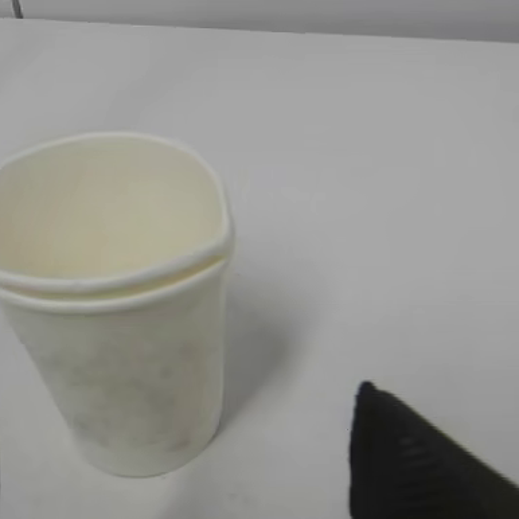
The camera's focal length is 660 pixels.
Which way is the cup @ (97, 235) from the fingertips, left or right, and how far?
=> Close to 2.3 centimeters left.
how far do I still have to push forward to be even with the cup @ (97, 235)
=> 10.5 centimeters ahead.
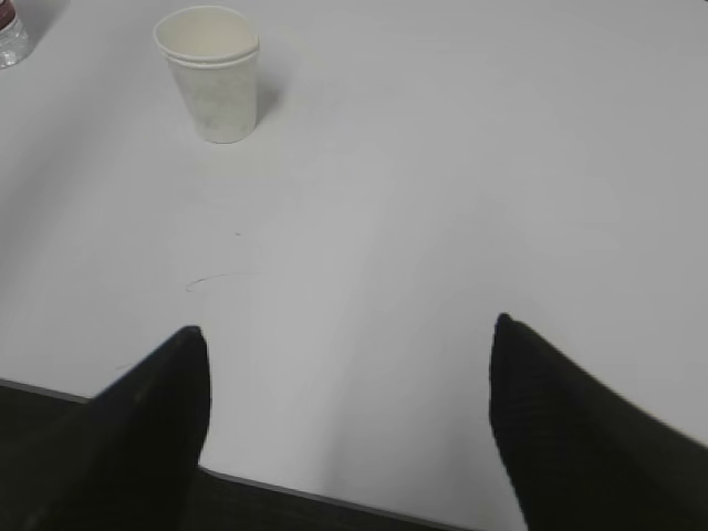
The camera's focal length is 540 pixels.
Which way is the cup @ (207, 43) from the fingertips, left or right, and how far?
=> Close to 11.1 centimeters left.
how far do I still have to push forward to be even with the cup @ (207, 43)
=> 38.4 centimeters ahead.
